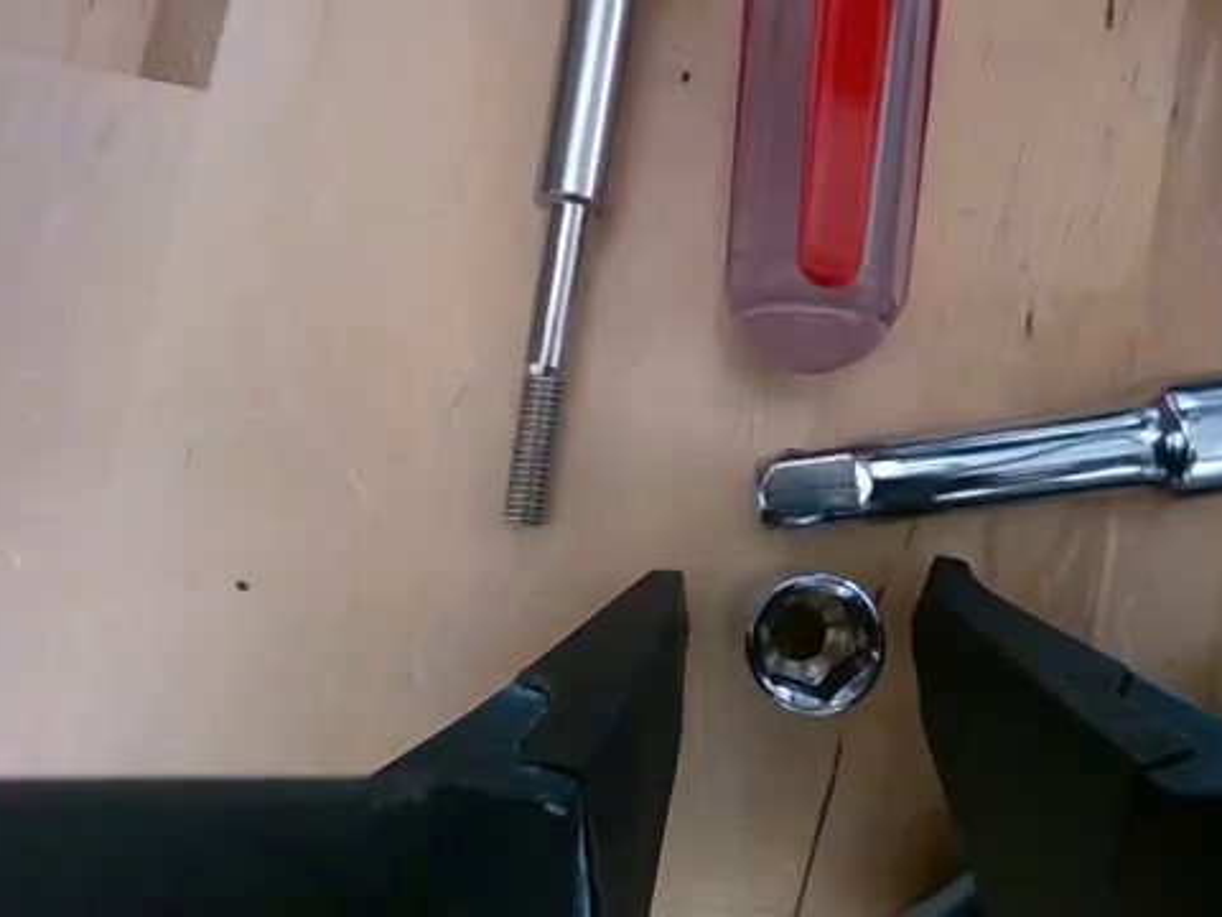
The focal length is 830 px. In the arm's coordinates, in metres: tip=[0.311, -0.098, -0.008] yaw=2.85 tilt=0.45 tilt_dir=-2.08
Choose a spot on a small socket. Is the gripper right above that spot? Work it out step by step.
Small socket: at (813, 645)
Where the gripper would land: (795, 610)
Gap right in the picture ≈ 0.000 m
Gap up in the picture ≈ -0.003 m
Picture right, in the arm's axes = (cos(yaw), sin(yaw)) = (cos(2.85), sin(2.85)) = (-0.958, 0.287)
Picture up, in the arm's axes = (-sin(yaw), cos(yaw)) = (-0.287, -0.958)
Move = gap right × picture right + gap up × picture up = 0.000 × (-0.958, 0.287) + (-0.003) × (-0.287, -0.958) = (0.001, 0.003) m
Target = tip + move = (0.311, -0.098) + (0.001, 0.003) = (0.312, -0.095) m
Distance to move = √(0.001² + 0.003²) = 0.003 m
Lined up (within 0.02 m)? 0.003 < 0.02, so yes
